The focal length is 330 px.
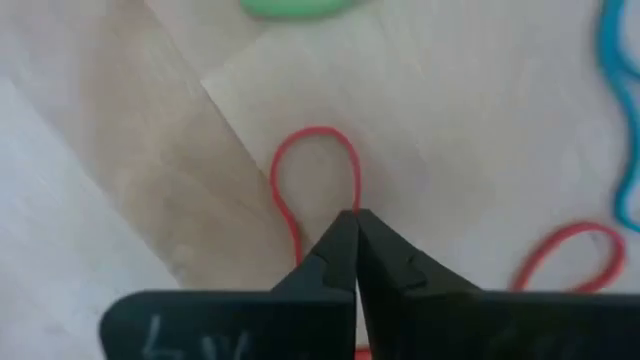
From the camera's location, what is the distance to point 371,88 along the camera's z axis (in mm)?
106

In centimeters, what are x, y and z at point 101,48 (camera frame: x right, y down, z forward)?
(-6.8, -4.1, 10.1)

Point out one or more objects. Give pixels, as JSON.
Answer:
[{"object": "red rubber band", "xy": [315, 135]}]

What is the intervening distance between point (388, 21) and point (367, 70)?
0.053ft

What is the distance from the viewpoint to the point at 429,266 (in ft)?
0.23

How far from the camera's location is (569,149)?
11.2cm

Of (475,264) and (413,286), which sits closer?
(413,286)

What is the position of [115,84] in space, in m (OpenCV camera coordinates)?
(-0.065, -0.030, 0.103)

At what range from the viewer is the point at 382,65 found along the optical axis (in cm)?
10.5

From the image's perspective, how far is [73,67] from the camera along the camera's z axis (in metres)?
0.10

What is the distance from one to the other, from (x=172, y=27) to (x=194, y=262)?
7.8cm

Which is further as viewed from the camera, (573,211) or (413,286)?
(573,211)

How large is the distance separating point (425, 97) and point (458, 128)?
0.61 inches

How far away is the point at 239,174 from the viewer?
0.359 ft

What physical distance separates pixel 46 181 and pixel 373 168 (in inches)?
4.33

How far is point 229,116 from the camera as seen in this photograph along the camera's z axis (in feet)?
0.35

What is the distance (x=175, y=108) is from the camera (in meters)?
0.10
